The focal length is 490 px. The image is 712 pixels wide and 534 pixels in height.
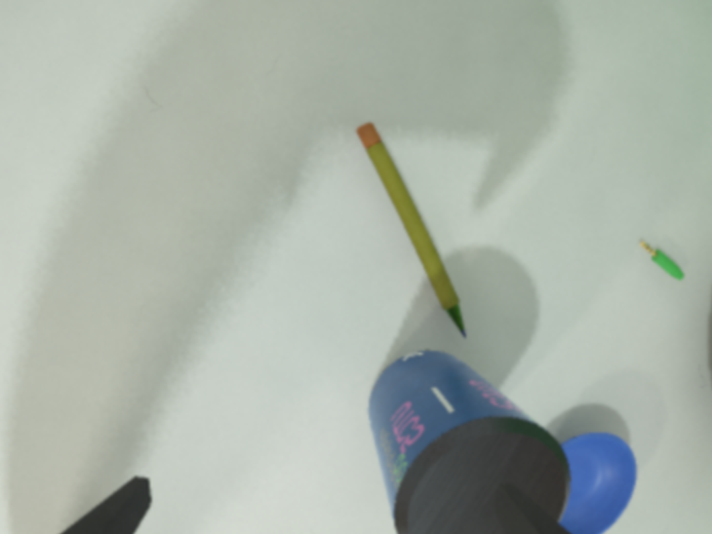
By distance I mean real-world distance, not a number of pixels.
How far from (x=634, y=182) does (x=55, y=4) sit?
393 millimetres

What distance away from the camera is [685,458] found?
28.2 centimetres

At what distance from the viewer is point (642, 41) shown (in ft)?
0.890

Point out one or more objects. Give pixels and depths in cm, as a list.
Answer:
- bowl (597, 484): 27.1 cm
- can (459, 462): 14.5 cm
- plug (664, 262): 26.7 cm
- pen (412, 223): 25.4 cm

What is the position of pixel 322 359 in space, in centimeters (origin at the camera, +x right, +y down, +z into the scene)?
(-1.8, 5.1, 26.4)

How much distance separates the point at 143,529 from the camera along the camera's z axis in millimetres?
260

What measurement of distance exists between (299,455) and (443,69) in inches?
9.39

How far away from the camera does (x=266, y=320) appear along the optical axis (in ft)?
0.858

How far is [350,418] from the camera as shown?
26.6cm

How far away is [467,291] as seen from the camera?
26.8 cm

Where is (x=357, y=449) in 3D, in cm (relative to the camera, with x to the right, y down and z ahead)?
(0.2, 10.5, 26.7)

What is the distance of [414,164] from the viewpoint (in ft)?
0.867

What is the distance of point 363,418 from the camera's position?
0.266m
